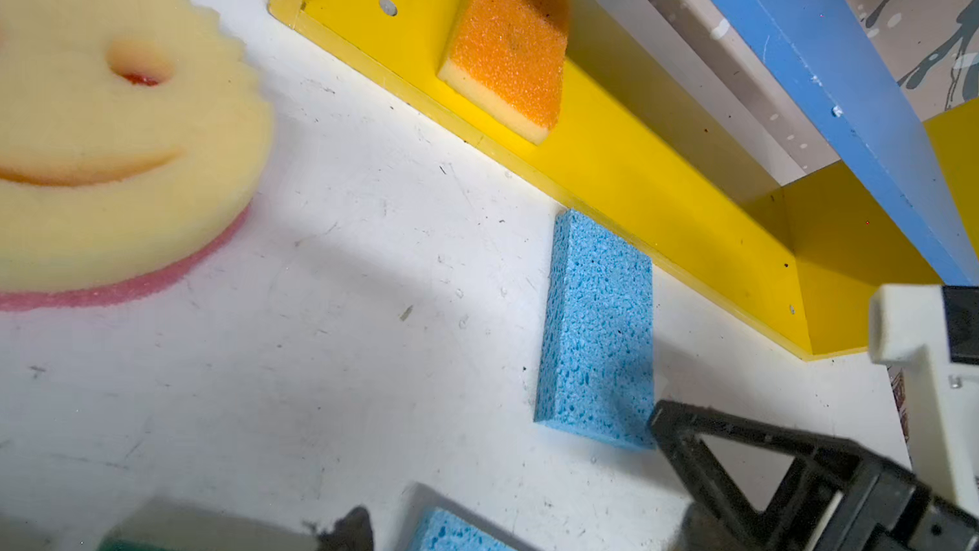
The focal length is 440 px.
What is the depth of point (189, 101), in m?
0.13
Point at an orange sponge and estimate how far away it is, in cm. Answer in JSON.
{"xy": [508, 39], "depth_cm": 24.9}
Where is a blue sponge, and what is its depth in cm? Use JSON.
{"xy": [594, 395], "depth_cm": 23.0}
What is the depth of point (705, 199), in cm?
38.4
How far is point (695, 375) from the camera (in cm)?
31.6
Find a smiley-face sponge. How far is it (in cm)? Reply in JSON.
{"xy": [89, 117], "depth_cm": 11.8}
